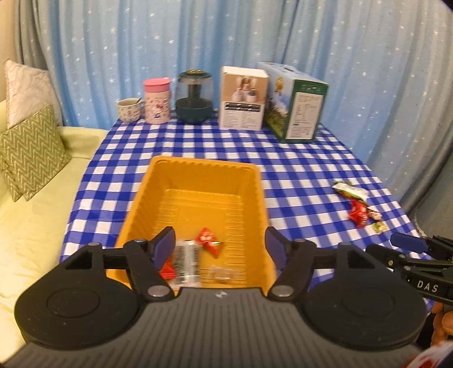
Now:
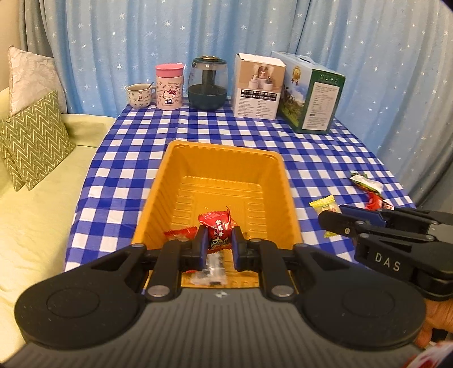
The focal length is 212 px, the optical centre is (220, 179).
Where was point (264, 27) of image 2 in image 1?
[249, 39]
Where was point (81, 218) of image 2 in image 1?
[72, 229]
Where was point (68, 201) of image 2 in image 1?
[64, 212]
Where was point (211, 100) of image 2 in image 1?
[197, 113]
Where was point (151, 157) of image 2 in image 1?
[137, 171]
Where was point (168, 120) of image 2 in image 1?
[156, 134]
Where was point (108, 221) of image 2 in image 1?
[97, 231]
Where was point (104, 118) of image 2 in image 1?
[98, 130]
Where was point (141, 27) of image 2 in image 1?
[132, 41]
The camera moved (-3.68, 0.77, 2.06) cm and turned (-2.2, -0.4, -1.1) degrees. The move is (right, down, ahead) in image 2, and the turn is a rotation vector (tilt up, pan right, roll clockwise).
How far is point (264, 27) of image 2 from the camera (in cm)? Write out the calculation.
In image 1: (249, 39)
Lens distortion: too large to triangulate
Depth ~ 62.5 cm
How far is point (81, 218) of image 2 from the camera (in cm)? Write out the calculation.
In image 1: (72, 229)
Lens distortion: too large to triangulate
Depth ~ 31.4 cm
